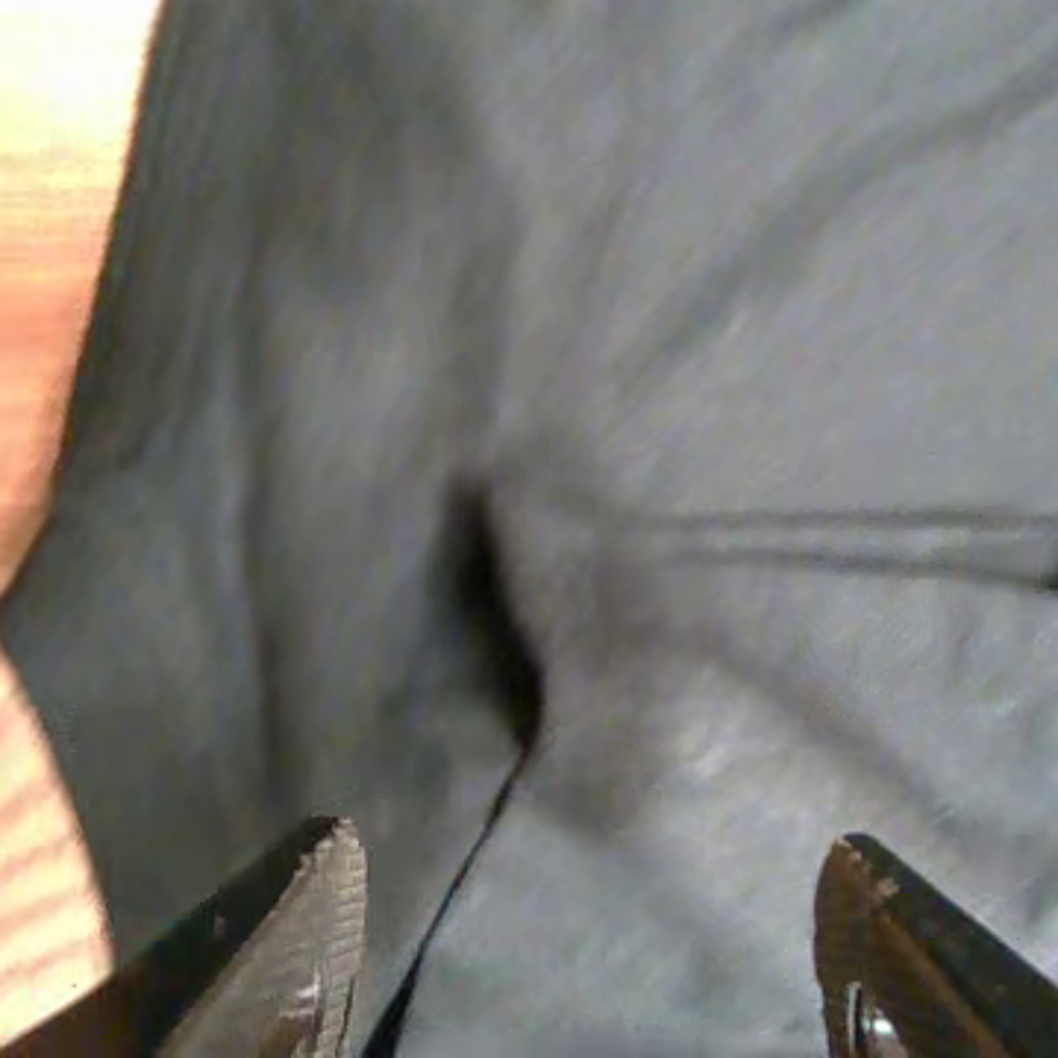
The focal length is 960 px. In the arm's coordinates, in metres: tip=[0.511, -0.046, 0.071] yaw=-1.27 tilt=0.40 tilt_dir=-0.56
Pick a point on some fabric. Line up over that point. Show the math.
Fabric: pixel (674, 333)
Where the gripper would land: (457, 638)
Offset right in the picture ≈ 0.039 m
Offset up in the picture ≈ 0.053 m
Picture right, in the arm's axes = (cos(yaw), sin(yaw)) = (cos(-1.27), sin(-1.27)) = (0.296, -0.955)
Picture up, in the arm's axes = (-sin(yaw), cos(yaw)) = (0.955, 0.296)
Move = offset right × picture right + offset up × picture up = 0.039 × (0.296, -0.955) + 0.053 × (0.955, 0.296) = (0.062, -0.022) m
Target = tip + move = (0.511, -0.046) + (0.062, -0.022) = (0.573, -0.068) m
Length of the move = √(0.062² + (-0.022)²) = 0.066 m
Lined up before the move (within 0.02 m)? 0.066 ≥ 0.02, so no
